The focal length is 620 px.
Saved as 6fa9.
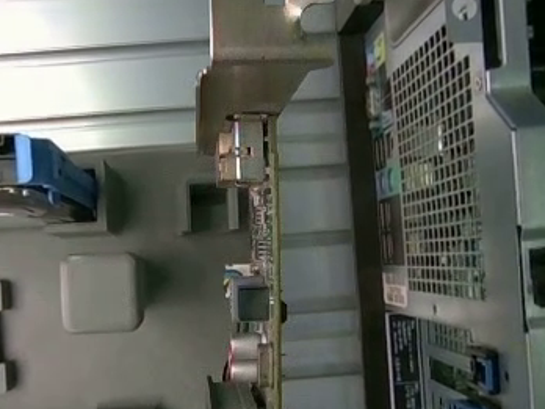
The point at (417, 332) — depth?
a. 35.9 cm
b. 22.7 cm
a.
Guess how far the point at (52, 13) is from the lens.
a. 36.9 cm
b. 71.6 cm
a.
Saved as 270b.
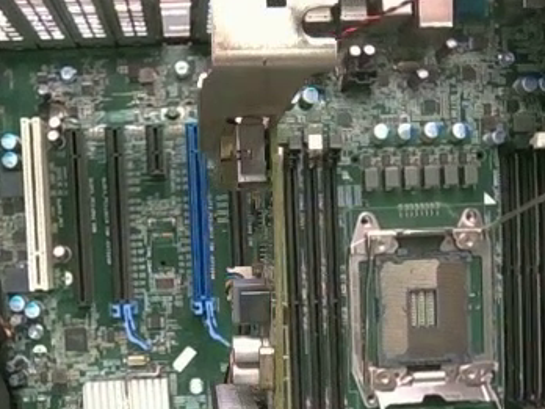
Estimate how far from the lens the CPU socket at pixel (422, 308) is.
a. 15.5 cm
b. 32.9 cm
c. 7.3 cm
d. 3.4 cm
b.
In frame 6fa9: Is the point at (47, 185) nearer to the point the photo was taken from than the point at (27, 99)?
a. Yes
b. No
a.
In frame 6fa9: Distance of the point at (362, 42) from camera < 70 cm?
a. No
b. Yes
b.
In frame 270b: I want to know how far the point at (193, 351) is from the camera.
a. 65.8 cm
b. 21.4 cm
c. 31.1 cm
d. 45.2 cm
c.
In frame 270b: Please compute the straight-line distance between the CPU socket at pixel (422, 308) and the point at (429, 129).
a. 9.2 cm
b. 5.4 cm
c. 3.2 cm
a.
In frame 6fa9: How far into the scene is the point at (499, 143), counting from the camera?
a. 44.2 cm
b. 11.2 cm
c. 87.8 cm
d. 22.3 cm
d.
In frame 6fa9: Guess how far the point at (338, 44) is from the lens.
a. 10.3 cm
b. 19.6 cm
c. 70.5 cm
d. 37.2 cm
d.
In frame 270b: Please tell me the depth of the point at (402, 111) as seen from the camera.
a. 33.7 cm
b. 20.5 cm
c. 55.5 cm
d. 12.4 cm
a.
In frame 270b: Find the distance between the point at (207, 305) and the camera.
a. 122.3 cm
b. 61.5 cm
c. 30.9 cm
c.
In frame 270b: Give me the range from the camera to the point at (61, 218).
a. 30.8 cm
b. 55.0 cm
a.
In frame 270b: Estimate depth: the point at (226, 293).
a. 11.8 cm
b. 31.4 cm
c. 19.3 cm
b.
